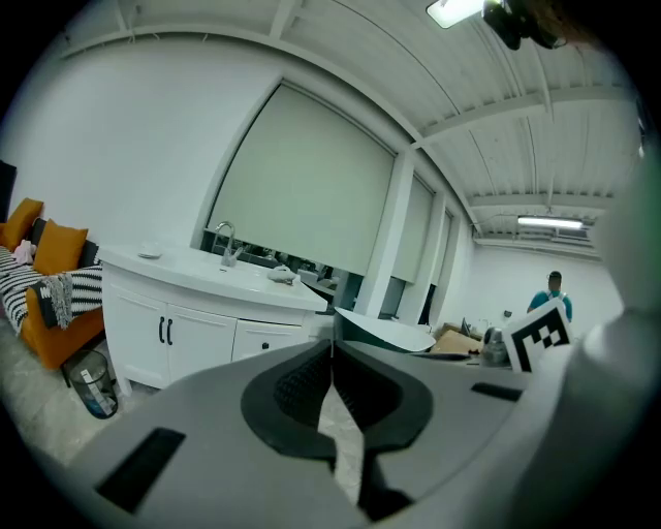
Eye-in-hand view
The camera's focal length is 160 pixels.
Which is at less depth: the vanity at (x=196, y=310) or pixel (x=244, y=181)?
the vanity at (x=196, y=310)
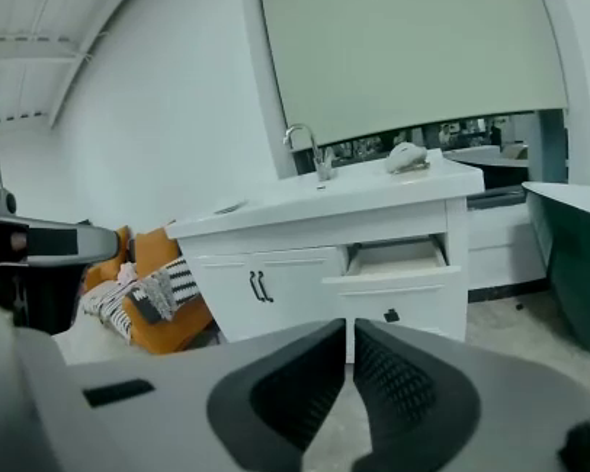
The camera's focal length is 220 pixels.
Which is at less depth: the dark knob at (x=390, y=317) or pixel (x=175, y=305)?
the dark knob at (x=390, y=317)
